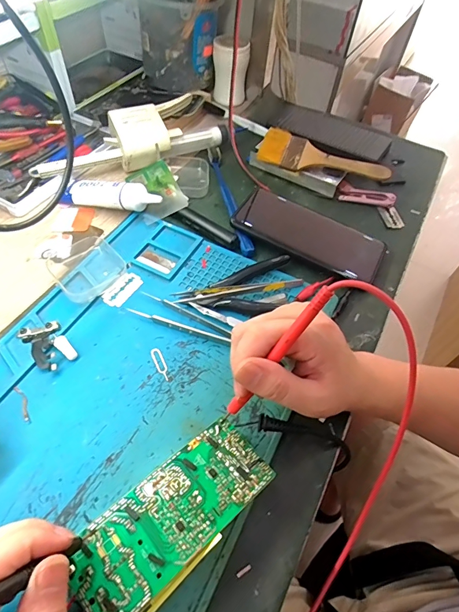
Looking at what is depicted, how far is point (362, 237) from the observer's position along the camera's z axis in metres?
0.432

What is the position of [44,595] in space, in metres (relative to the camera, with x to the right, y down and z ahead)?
(-0.088, 0.137, 0.179)

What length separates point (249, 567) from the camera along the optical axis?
0.823 ft

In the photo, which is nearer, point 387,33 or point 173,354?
point 173,354

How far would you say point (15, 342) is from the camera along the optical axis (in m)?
0.330

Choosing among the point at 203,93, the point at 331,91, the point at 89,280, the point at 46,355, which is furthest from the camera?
the point at 331,91

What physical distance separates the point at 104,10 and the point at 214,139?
1.131ft

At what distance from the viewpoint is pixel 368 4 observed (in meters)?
1.757

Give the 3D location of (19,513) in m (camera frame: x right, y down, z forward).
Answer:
(-0.143, 0.141, 0.257)

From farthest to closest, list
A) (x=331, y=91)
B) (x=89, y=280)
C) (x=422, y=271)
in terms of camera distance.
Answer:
(x=422, y=271) → (x=331, y=91) → (x=89, y=280)

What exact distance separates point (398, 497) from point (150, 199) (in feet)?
1.649

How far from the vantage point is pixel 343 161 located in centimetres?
48.0

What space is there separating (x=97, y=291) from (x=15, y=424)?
133mm

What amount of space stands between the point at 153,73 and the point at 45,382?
0.491 meters

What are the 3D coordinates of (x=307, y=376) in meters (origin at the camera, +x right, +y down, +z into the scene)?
(0.052, 0.047, 0.252)

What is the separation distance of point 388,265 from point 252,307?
0.549 feet

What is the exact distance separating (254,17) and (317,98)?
0.746m

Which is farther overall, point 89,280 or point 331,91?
point 331,91

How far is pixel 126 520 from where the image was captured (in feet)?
0.788

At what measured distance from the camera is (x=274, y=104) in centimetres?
62.4

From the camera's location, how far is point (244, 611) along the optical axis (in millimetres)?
236

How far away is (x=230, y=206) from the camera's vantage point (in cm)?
45.5

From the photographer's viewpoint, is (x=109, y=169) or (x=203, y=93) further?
(x=203, y=93)
